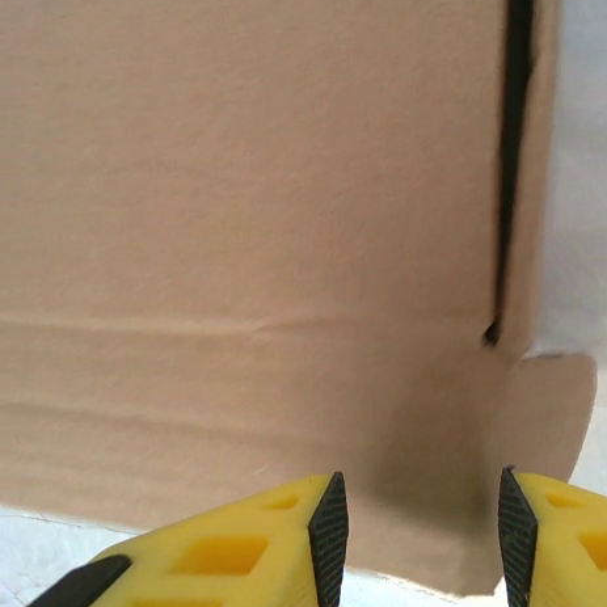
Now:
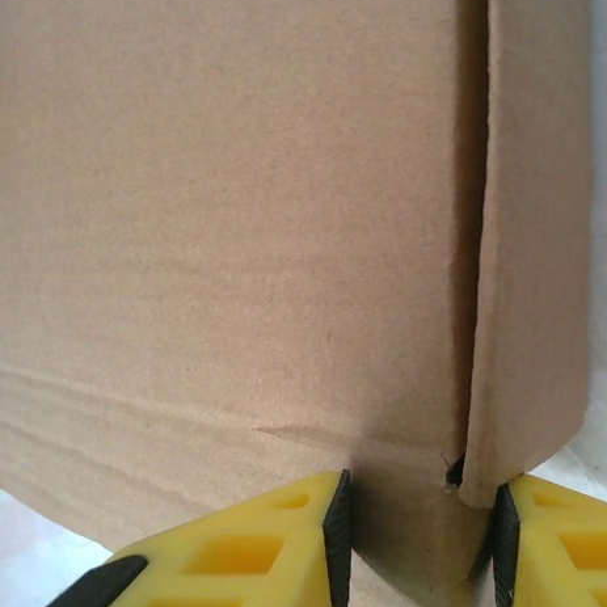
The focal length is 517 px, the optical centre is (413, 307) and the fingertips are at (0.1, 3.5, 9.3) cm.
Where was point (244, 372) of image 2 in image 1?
[248, 273]
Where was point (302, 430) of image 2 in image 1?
[318, 324]
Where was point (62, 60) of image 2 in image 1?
out of view
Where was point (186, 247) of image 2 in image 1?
[179, 146]
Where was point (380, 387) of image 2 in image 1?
[416, 269]
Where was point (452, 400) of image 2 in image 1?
[490, 273]
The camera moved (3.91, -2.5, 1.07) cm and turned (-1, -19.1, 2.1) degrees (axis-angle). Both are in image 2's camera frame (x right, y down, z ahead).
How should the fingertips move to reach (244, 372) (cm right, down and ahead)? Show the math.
Match in image 1: (248, 273)
Lens distortion: small
Without the rotation = (248, 273) rotated by (1, 19.1, -2.1) degrees = (424, 268)
Shift in x = 424 − 244 = 180 px
Pixels from centre = 424 − 413 = 11 px
Depth = (focal length × move right − pixels from centre × move ahead) / shift = (517 × 3.91 − 11 × 1.07) / 180 = (2021.47 − 11.77) / 180 = 2009.7 / 180 = 11.2 cm
Right of the camera = (x − centre x) × depth / focal length = (244 − 413) × 11.2 / 517 = -3.7 cm
Down from the camera = (y − centre y) × depth / focal length = (372 − 307) × 11.2 / 517 = 1.4 cm
Offset = (right, down, depth) − fingertips = (-3.7, 1.4, 11.2) − (0.1, 3.5, 9.3) = (-3.8, -2.1, 1.9) cm
Would the fingertips close on that exact spot? no
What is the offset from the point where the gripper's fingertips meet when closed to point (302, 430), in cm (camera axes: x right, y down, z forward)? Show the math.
Match in image 1: (318, 324)
Lens distortion: small
Without the rotation = (318, 324) rotated by (1, 19.1, -2.1) degrees = (492, 315)
Shift in x = 492 − 302 = 190 px
Pixels from centre = 492 − 413 = 79 px
Depth = (focal length × move right − pixels from centre × move ahead) / shift = (517 × 3.91 − 79 × 1.07) / 190 = (2021.47 − 84.53) / 190 = 1936.94 / 190 = 10.2 cm
Right of the camera = (x − centre x) × depth / focal length = (302 − 413) × 10.2 / 517 = -2.2 cm
Down from the camera = (y − centre y) × depth / focal length = (430 − 307) × 10.2 / 517 = 2.4 cm
Offset = (right, down, depth) − fingertips = (-2.2, 2.4, 10.2) − (0.1, 3.5, 9.3) = (-2.3, -1.1, 0.9) cm
Would the fingertips close on that exact spot? maybe
